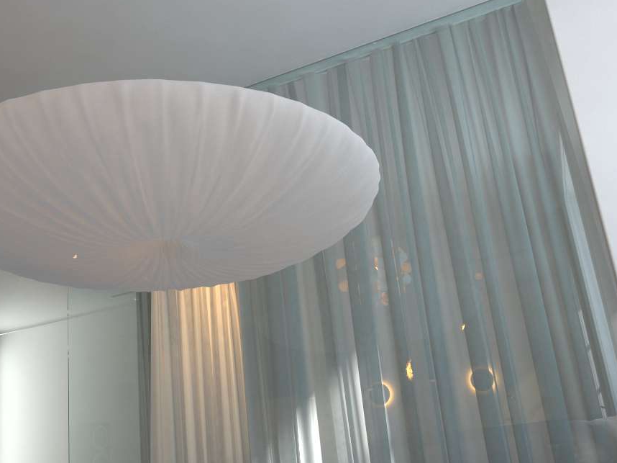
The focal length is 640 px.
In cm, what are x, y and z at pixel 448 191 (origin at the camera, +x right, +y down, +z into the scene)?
(65, -19, 299)

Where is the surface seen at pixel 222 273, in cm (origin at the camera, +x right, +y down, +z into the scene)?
(-32, 15, 232)

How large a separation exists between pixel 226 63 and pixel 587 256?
2007 millimetres

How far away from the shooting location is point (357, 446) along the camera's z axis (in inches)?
111

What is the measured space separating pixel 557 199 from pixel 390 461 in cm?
136

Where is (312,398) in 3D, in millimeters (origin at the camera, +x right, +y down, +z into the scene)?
(19, 789, 2967)

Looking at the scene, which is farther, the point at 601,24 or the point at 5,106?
the point at 601,24

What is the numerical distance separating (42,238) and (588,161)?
222 centimetres

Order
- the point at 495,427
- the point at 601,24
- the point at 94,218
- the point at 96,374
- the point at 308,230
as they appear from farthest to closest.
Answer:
the point at 96,374 → the point at 601,24 → the point at 495,427 → the point at 308,230 → the point at 94,218

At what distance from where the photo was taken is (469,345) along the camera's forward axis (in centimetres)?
276

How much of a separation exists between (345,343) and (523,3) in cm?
181

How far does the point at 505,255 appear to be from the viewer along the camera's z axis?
9.22 feet

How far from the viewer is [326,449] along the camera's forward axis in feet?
9.43

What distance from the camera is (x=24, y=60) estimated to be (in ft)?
10.4

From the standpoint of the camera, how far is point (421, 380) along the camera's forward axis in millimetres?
2798

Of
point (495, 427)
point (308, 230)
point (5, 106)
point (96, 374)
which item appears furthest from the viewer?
point (96, 374)

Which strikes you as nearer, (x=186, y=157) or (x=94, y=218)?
(x=186, y=157)

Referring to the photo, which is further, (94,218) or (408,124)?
(408,124)

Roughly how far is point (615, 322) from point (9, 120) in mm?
2299

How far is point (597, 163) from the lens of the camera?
9.10ft

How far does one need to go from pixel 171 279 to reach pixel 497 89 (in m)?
1.77

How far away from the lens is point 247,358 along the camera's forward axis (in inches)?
124

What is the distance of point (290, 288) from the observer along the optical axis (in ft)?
10.4
